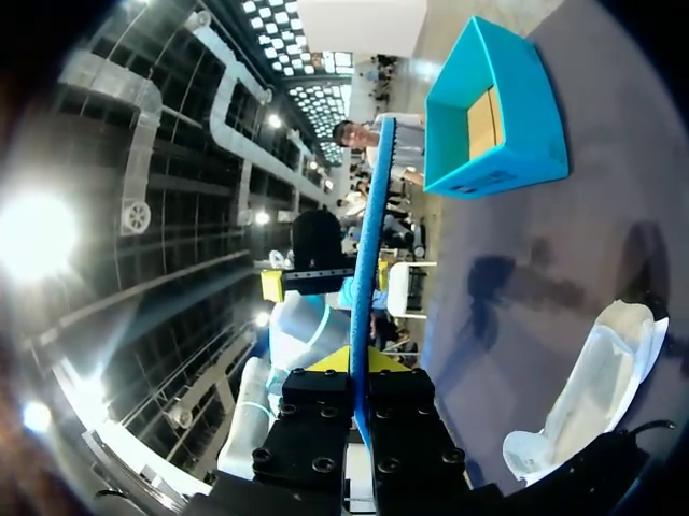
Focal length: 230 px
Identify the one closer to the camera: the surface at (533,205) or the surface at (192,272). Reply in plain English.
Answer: The surface at (533,205) is closer to the camera.
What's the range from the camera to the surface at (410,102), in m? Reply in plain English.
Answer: 3.83 m from the camera.
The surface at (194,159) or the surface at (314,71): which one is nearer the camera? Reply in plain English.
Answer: The surface at (194,159), I think.
